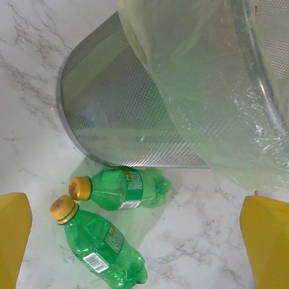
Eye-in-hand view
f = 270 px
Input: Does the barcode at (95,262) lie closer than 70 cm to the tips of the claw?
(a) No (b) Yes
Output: (b) Yes
